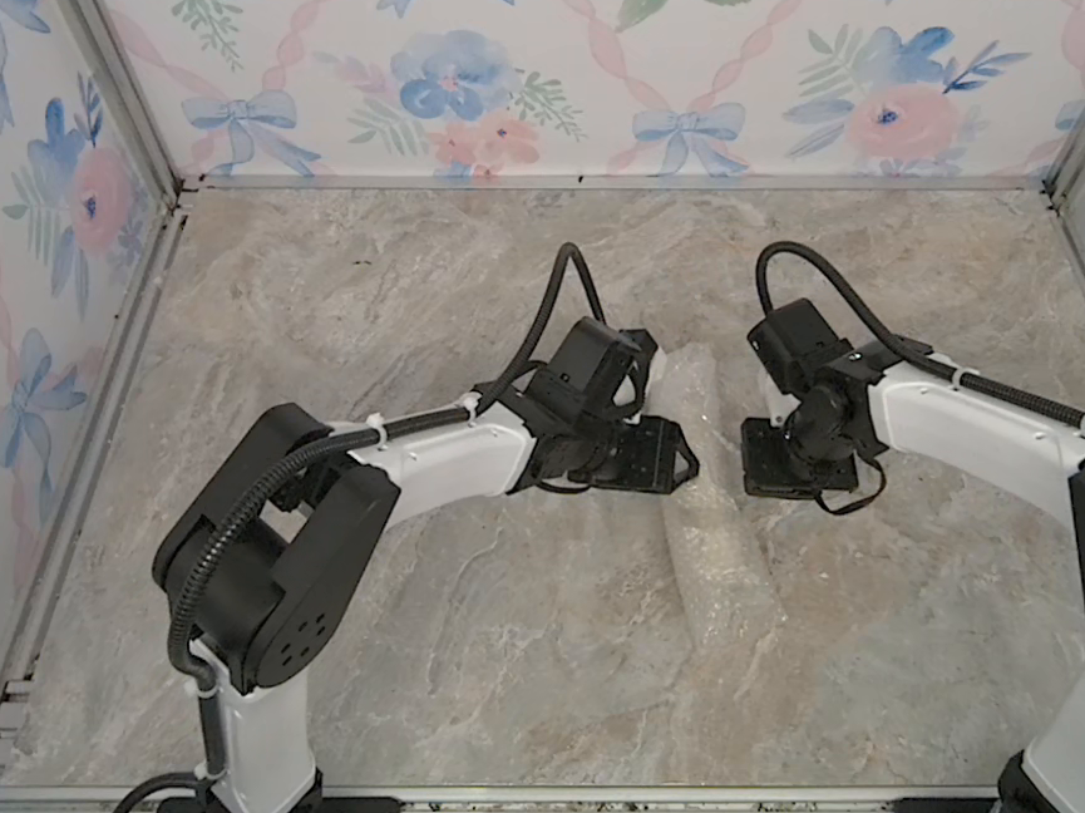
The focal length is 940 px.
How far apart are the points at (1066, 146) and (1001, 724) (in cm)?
73.6
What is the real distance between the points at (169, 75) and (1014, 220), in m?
1.065
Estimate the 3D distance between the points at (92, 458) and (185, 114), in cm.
43.4
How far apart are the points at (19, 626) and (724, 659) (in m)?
0.679
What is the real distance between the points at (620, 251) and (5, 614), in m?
0.757
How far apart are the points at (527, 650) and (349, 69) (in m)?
0.687
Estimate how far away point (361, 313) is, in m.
1.095
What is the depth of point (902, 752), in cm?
80.4
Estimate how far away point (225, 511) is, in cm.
51.0
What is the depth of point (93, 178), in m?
1.089
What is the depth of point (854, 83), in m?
1.147
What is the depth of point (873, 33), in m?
1.097
